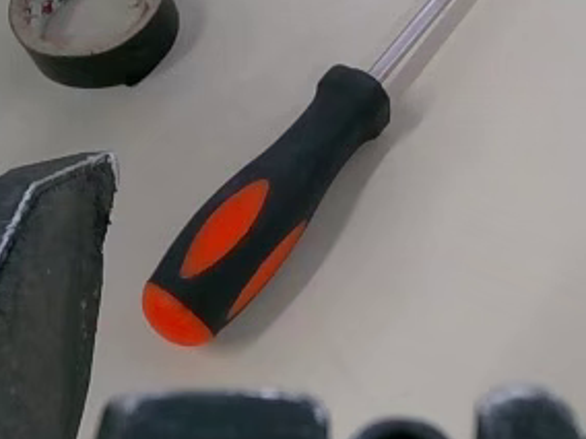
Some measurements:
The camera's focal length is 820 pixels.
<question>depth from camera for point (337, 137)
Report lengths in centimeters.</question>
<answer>Around 23.3 cm</answer>
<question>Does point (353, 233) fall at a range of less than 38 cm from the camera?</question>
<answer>Yes</answer>
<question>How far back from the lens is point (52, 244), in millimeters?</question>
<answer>Around 77 mm</answer>
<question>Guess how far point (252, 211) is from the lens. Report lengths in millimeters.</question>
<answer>Around 219 mm</answer>
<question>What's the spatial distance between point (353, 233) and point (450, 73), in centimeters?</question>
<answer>Around 6.3 cm</answer>
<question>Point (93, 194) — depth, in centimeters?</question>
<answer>Around 9.5 cm</answer>
